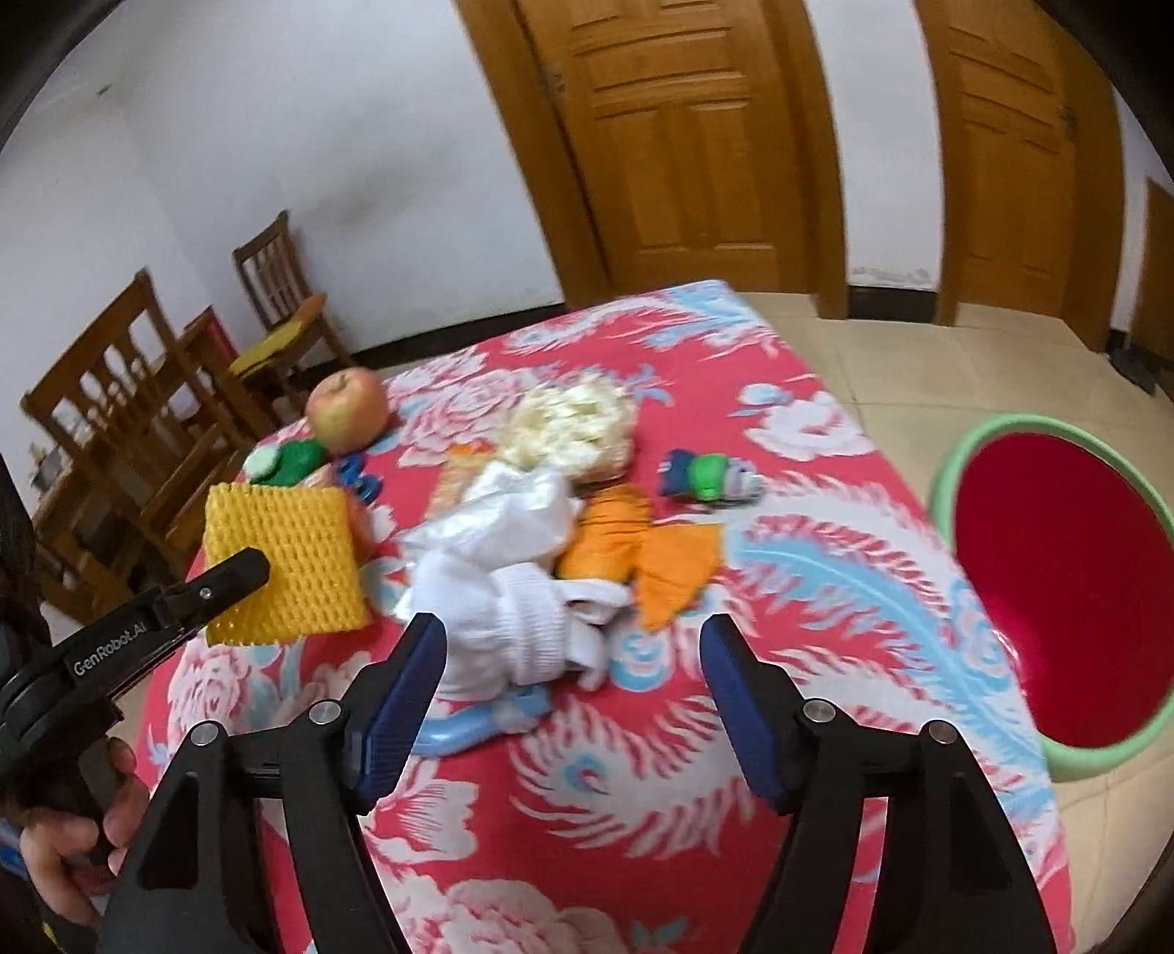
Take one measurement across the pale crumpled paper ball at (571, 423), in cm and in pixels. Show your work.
Actual span ≈ 6.7 cm
Edge pixels: (511, 407), (633, 441)
Span in the image = √((633 - 511)² + (441 - 407)²) = 127 px
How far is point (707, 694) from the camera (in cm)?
15.1
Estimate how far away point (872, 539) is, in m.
0.17
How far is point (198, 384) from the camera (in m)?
0.75
